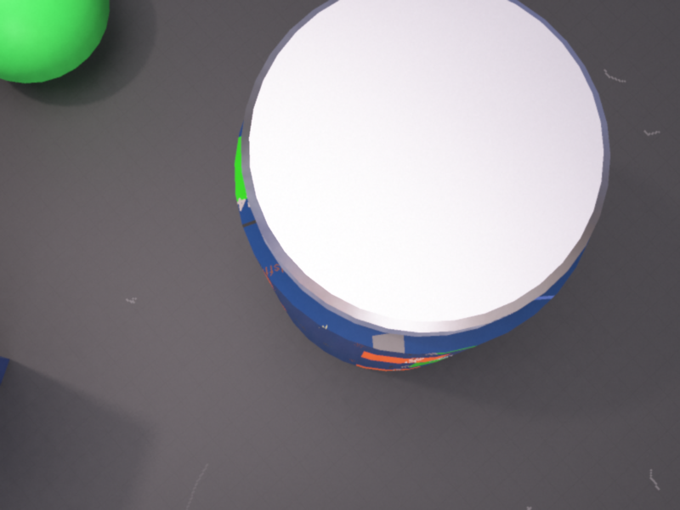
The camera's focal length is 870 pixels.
Q1. Check: the jar at (419,174) nearer than 30 centimeters to camera?
A1. Yes.

Q2. What's the range from the camera to pixel (413,101)?
A2. Approx. 17.9 centimeters.

Q3. Work out how much farther pixel (182,20) lies from the camera than pixel (348,74) does.
A3. Approx. 14.0 centimeters.

Q4. Which is the closer of the two, pixel (534,430) or pixel (467,76)?
A4. Pixel (467,76).

Q5. Let me know the depth of pixel (645,308).
A5. Approx. 30.3 centimeters.

Q6. Pixel (182,204) and the jar at (419,174): distance?
A6. Approx. 15.0 centimeters.

Q7. camera to pixel (182,204) distance pls
A7. Approx. 30.8 centimeters.

